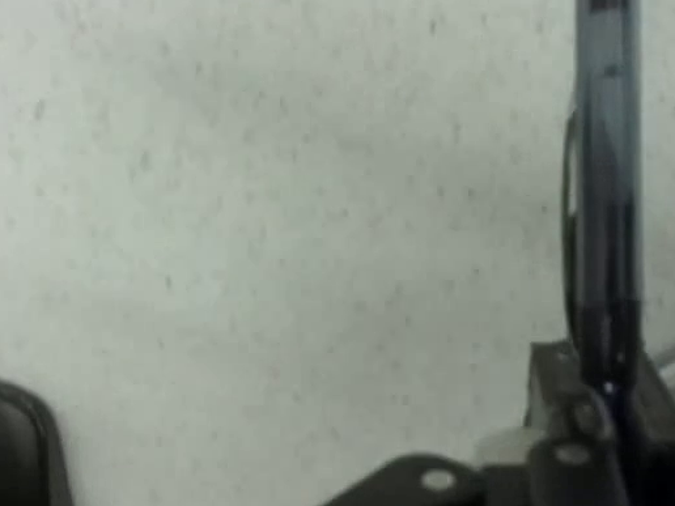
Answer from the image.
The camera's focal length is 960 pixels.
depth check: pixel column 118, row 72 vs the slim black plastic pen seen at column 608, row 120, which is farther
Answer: pixel column 118, row 72
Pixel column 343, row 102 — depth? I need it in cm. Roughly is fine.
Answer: 28 centimeters
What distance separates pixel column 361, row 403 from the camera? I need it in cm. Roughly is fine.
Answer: 34 centimeters
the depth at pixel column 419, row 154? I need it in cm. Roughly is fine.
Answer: 28 centimeters
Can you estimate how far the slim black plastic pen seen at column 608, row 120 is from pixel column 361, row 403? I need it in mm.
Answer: 201 millimeters
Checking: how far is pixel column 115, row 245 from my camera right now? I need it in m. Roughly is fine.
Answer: 0.32 meters
